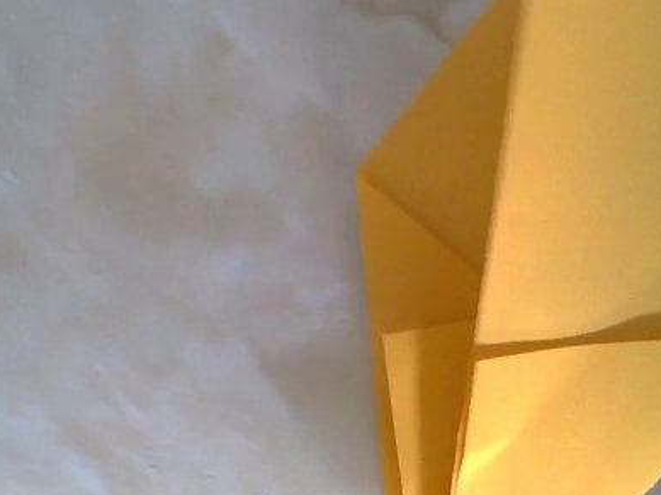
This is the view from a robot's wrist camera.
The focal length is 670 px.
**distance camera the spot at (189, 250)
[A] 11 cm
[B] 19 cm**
[B]

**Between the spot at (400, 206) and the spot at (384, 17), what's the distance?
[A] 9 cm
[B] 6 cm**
[B]

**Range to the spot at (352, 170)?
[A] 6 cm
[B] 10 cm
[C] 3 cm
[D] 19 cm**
[D]

